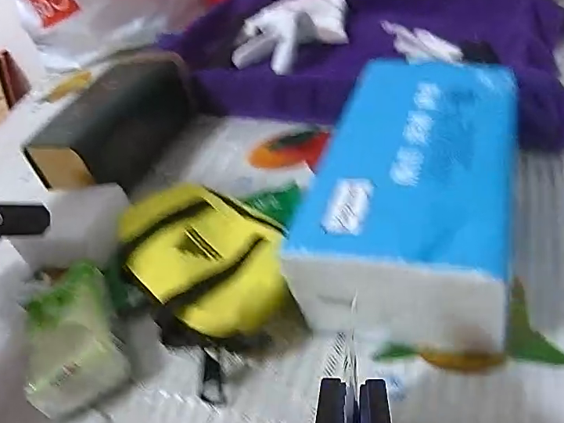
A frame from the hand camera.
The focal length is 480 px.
[request] If the image were mistakenly rotated 180 degrees, which side of centre would the blue tissue pack land on, left or right?
[reply] Left.
[request] Seen through the back of a slide of this image, which side holds the blue tissue pack, left or right?
[reply] Left.
